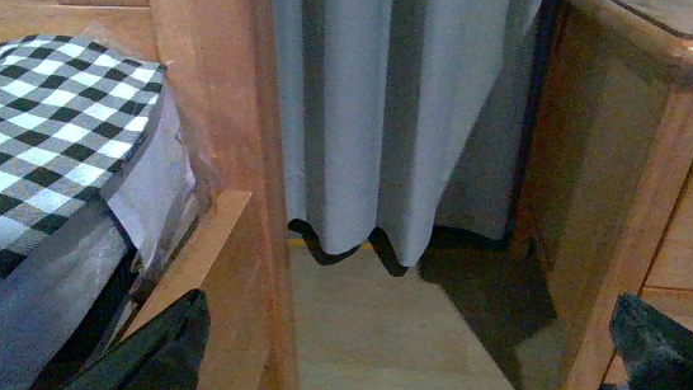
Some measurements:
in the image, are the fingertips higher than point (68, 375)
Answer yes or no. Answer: Yes.
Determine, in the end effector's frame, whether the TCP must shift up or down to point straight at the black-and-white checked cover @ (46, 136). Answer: Down.
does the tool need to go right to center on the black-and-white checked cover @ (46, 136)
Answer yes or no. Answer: No
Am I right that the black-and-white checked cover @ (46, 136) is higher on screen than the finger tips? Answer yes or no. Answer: Yes.
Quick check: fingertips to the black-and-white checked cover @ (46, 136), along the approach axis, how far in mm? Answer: Approx. 152 millimetres.
